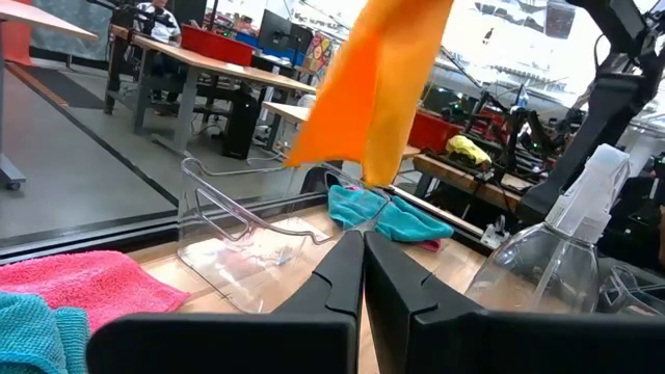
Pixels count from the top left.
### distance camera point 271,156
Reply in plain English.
Point 271,156 has a depth from the camera of 3.75 meters.

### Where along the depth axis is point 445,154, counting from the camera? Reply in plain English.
The camera's distance to point 445,154 comes out to 2.13 meters.

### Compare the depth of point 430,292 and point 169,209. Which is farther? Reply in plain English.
Comparing point 169,209 and point 430,292, the more distant object is point 169,209.

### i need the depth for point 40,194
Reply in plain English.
Measured from the camera, point 40,194 is 1.85 meters away.

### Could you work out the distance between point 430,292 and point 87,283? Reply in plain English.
distance from point 430,292 to point 87,283 is roughly 0.33 meters

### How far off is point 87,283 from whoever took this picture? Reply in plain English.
From where the picture was taken, point 87,283 is about 0.29 meters away.

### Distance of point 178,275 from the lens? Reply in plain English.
Point 178,275 has a depth from the camera of 0.35 meters.

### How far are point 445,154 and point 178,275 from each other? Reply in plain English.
The Euclidean distance from point 445,154 to point 178,275 measures 2.00 meters.

